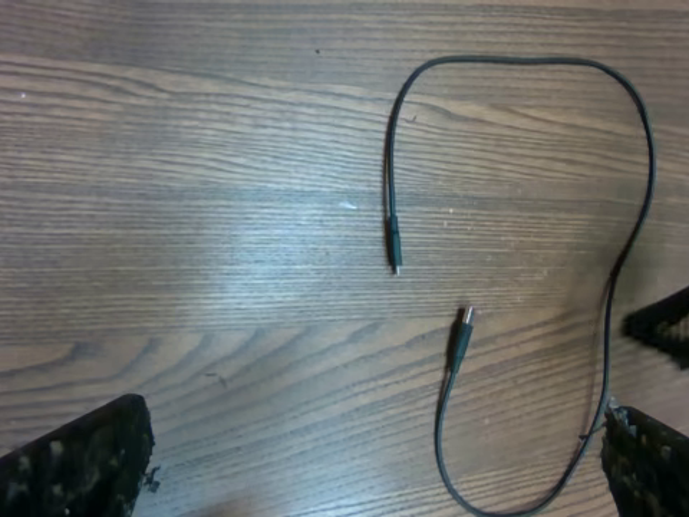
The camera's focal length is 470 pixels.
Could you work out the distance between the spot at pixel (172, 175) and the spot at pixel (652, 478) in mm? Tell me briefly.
282 millimetres
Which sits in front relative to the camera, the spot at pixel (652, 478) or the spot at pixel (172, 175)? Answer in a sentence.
It looks like the spot at pixel (652, 478) is nearer.
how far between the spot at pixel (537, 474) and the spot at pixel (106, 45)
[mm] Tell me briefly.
Somewhere around 425 millimetres.
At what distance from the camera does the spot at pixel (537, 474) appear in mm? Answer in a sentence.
I'd estimate 359 millimetres.
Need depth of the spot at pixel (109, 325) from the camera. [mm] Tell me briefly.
About 281 millimetres.
